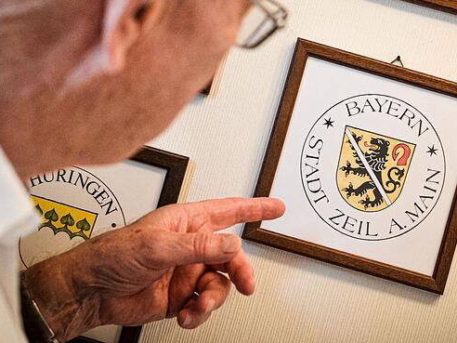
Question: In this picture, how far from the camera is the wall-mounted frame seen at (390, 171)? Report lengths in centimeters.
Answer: 108.8 cm

